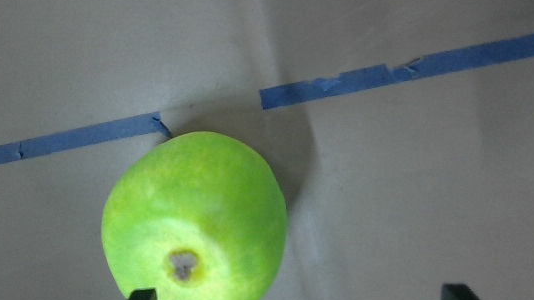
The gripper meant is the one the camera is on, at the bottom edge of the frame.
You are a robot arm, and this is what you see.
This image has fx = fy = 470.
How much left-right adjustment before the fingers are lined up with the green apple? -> Roughly 0.037 m left.
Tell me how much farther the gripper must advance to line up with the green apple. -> About 0.013 m along the axis.
